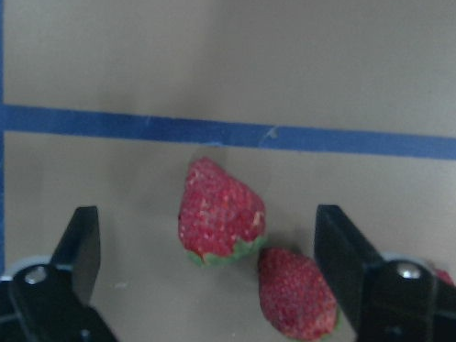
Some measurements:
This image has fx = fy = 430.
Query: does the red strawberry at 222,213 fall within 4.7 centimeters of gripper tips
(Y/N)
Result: Y
